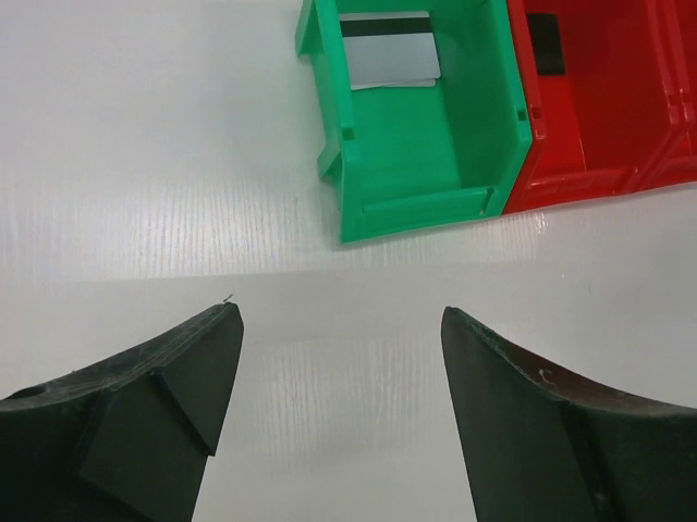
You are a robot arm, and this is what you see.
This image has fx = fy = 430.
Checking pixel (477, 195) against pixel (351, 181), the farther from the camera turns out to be pixel (477, 195).
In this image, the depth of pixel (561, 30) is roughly 35 centimeters.
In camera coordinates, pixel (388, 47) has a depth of 31 centimeters.
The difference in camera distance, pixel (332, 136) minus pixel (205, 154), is -4 centimeters.
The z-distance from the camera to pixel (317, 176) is 30 centimeters.
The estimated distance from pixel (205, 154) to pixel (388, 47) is 16 centimeters.
